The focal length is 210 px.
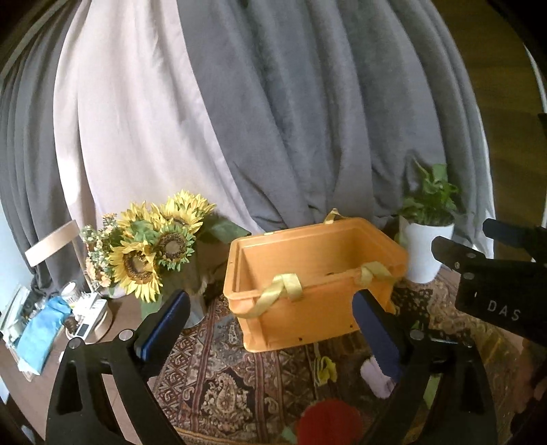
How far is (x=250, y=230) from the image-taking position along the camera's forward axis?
0.524m

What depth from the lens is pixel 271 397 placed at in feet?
0.809

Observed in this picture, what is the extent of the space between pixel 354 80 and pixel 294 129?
172 mm

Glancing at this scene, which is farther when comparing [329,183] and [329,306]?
[329,183]

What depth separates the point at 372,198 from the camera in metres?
0.465

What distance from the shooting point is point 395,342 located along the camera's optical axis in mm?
62

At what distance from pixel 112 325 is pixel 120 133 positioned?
491 millimetres

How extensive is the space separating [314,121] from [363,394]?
1.717 ft

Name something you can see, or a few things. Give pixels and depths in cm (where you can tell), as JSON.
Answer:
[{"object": "white potted plant", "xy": [427, 246], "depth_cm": 35.4}, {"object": "blue cloth", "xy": [38, 329]}, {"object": "yellow scrunchie", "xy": [325, 370], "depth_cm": 27.2}, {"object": "lilac knitted band", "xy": [376, 377]}, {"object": "empty orange bin", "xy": [308, 274]}]

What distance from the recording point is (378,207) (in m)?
0.565

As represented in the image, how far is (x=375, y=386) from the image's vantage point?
19.7cm

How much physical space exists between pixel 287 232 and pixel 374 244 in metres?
0.181

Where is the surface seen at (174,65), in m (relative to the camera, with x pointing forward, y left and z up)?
(0.341, 0.231, 0.397)

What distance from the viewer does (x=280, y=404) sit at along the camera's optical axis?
23.3 cm

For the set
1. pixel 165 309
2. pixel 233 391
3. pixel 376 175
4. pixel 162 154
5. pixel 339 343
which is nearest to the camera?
pixel 165 309

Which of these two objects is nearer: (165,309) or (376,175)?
(165,309)

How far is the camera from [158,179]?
0.437 m

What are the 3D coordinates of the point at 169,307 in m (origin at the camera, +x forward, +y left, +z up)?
(0.086, 0.048, -0.035)
